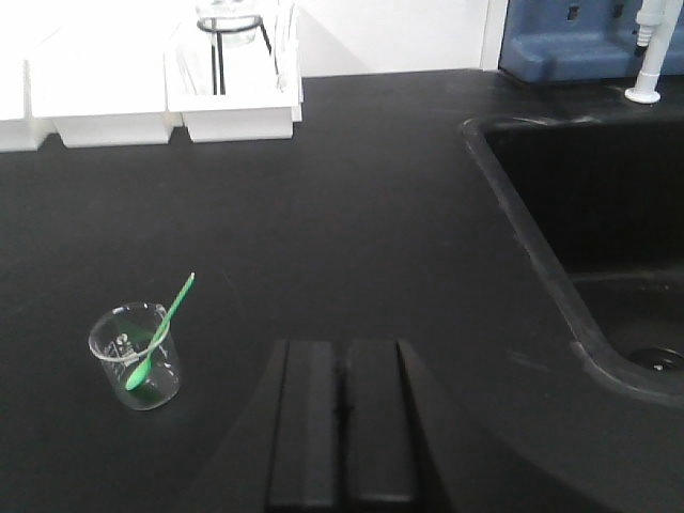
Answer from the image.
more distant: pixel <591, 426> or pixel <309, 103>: pixel <309, 103>
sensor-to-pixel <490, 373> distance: 0.384 m
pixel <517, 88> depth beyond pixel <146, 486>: 0.457 m
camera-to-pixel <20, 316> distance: 0.440 m
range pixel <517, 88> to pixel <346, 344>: 0.545 m
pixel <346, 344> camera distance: 0.409 m
